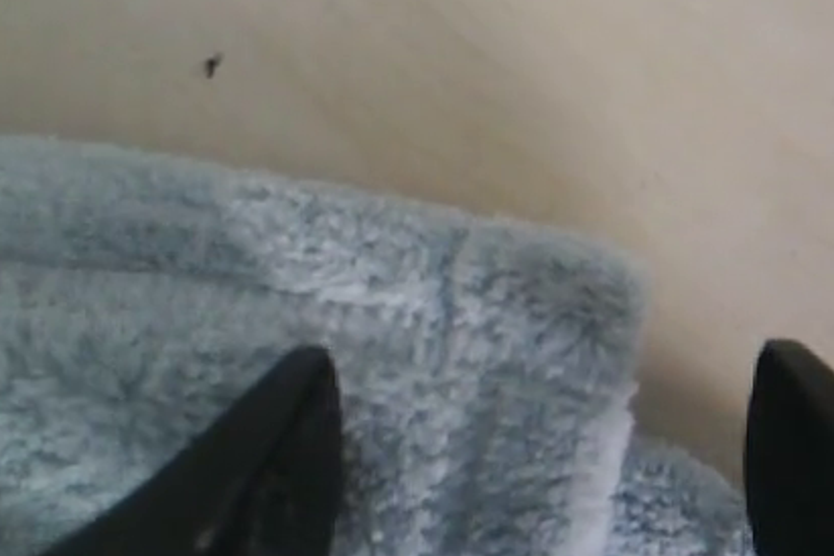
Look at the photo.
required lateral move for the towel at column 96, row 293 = left
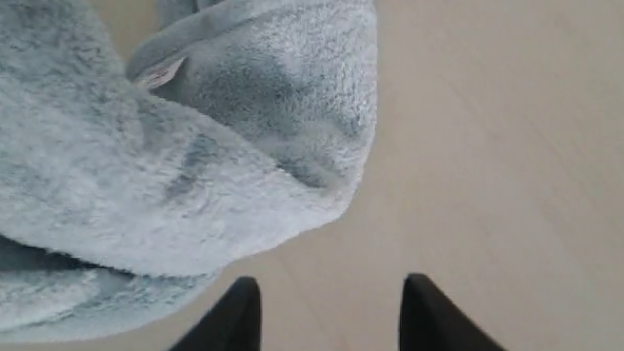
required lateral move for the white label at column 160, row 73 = left
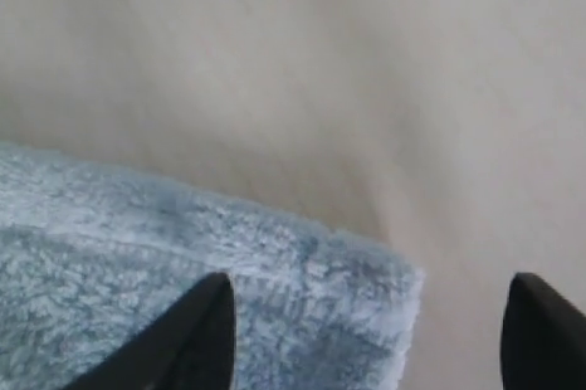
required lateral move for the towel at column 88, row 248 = left
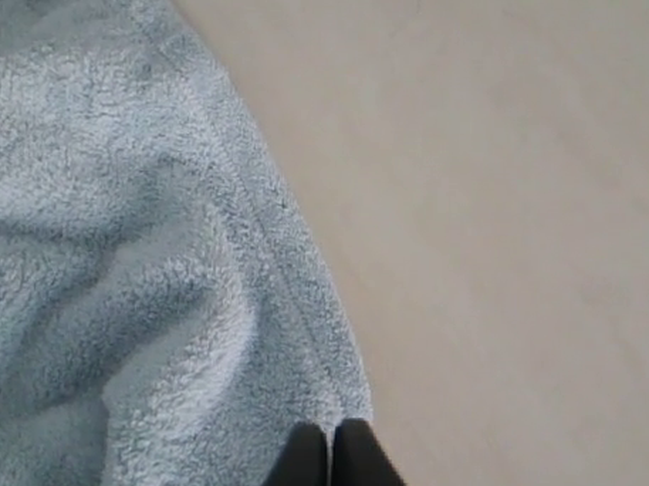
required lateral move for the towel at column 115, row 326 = left
